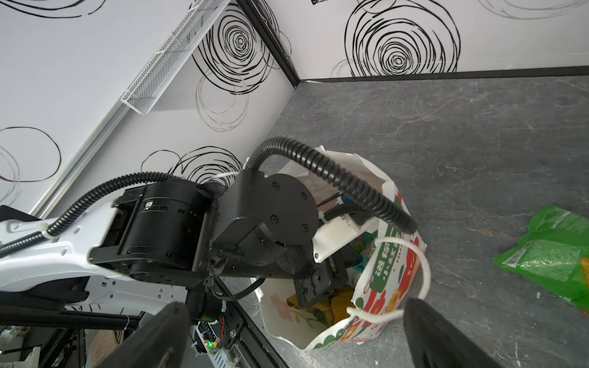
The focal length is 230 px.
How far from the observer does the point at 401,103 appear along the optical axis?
1.932 feet

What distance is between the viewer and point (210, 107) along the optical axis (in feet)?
2.517

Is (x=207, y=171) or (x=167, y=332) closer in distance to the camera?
(x=167, y=332)

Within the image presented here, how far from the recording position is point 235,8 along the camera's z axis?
2.427 feet

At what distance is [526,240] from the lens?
32.9 cm

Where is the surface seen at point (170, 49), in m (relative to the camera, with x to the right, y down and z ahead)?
(-0.335, -0.340, 0.609)

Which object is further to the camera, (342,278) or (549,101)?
(549,101)

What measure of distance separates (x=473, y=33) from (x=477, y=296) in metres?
0.502

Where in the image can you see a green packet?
(570, 262)

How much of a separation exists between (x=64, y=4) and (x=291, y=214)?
72.0 cm

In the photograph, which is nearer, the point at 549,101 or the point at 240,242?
the point at 240,242

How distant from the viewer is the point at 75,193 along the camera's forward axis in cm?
59.3

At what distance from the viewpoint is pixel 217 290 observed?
0.629m

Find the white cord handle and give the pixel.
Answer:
[423, 268]

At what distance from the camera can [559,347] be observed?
0.285m

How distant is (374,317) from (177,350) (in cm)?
20.6

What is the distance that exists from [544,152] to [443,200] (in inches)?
6.65

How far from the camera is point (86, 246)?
0.184 metres

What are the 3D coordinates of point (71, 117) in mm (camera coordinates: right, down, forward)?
(-542, -151, 548)
